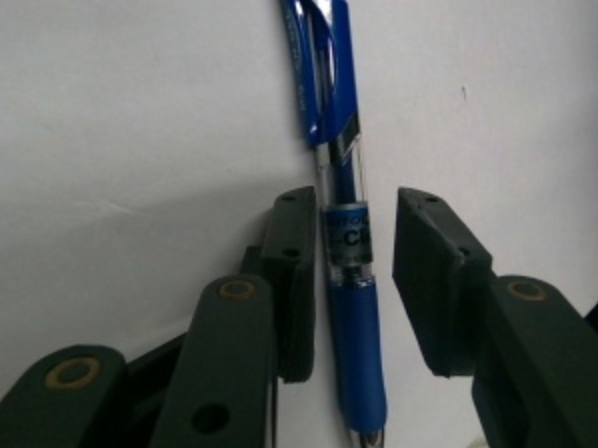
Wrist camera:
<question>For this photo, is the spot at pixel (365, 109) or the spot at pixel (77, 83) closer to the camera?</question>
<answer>spot at pixel (77, 83)</answer>
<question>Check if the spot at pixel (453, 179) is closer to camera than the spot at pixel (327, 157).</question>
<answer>Nope</answer>
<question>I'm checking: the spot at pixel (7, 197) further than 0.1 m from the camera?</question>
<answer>Nope</answer>
